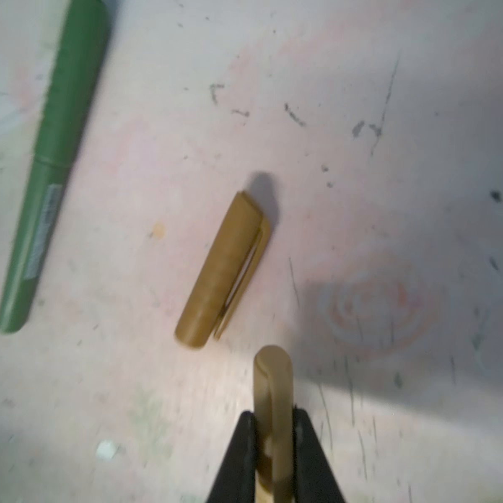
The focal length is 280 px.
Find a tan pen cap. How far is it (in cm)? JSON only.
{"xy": [245, 231], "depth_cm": 9.8}
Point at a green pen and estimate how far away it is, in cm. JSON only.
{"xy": [85, 30], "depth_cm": 10.3}
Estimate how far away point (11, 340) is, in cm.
14.4
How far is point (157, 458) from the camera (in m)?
0.13
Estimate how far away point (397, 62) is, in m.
0.09
